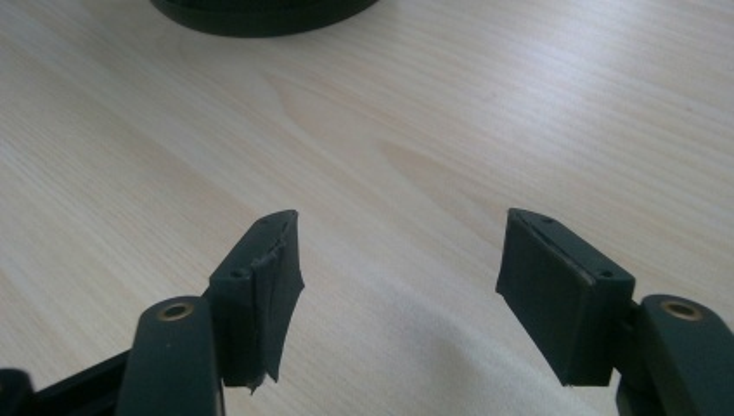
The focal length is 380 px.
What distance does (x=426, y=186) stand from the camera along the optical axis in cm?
17.3

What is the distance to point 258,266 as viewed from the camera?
0.238ft

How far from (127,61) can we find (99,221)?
0.11 meters

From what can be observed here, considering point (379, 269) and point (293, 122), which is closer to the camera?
point (379, 269)

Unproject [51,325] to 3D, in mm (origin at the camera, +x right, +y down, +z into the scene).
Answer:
(-119, 44, 141)

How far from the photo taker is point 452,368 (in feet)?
0.44

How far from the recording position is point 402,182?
0.571 ft

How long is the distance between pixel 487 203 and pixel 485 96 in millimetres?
69

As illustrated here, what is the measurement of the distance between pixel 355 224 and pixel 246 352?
0.313ft

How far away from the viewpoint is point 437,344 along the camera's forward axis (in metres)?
0.14

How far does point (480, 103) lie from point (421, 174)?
58 mm

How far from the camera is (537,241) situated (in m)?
0.08

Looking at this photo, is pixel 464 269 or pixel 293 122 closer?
pixel 464 269

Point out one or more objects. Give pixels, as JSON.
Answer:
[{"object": "bin", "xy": [260, 14]}]

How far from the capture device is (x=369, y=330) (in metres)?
0.14

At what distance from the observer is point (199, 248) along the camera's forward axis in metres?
0.16

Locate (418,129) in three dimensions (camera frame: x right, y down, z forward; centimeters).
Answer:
(2.6, -4.0, 19.1)

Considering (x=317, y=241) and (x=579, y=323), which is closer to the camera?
(x=579, y=323)
